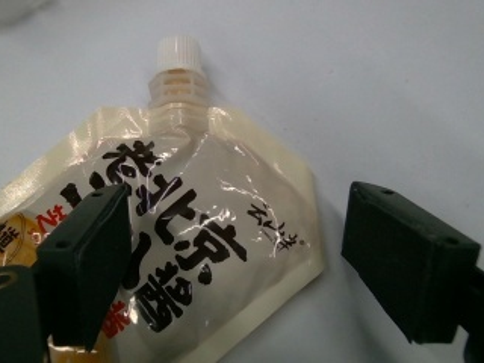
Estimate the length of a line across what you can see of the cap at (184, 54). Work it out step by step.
Real span ≈ 1.5 cm
Edge pixels: (159, 53), (200, 55)
Span in pixels = √((200 − 159)² + (55 − 53)²) = 41 px
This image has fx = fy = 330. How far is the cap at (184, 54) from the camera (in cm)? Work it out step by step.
Depth = focal length × real span / span in pixels = 330 × 1.5 / 41 = 12.1 cm
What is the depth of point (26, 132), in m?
0.137
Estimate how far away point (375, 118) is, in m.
0.117
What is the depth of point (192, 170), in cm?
10.5
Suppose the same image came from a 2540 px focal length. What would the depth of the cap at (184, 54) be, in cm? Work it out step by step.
Depth = focal length × real span / span in pixels = 2540 × 1.5 / 41 = 92.9 cm
